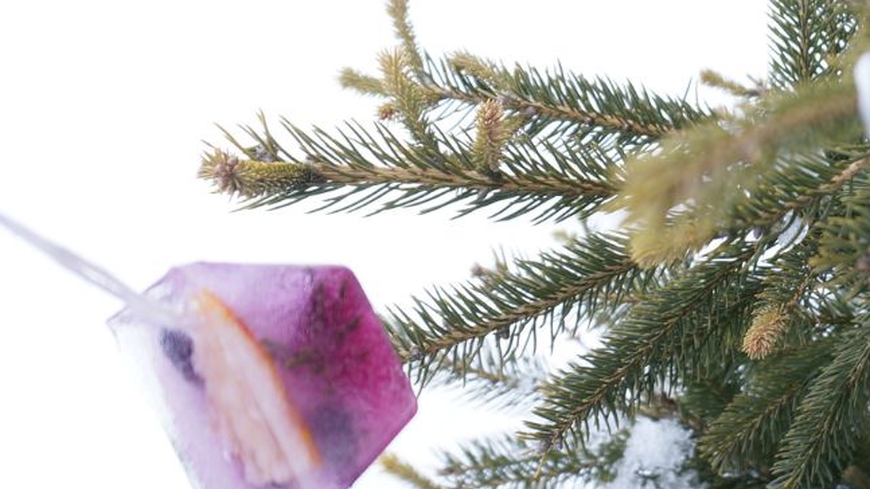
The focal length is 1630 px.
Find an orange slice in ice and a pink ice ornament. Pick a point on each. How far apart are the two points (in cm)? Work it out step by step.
Orange slice in ice: at (248, 398), depth ≈ 40.3 cm
Pink ice ornament: at (266, 390), depth ≈ 40.4 cm
Difference across the image ≈ 0.4 cm
Depth difference = 40.4 − 40.3 = 0.1 cm
Distance = √(difference across the image² + depth difference²) = √(0.4² + 0.1²) = 0.4 cm
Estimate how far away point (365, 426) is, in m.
0.418
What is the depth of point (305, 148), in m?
0.500
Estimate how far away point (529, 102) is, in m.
0.555
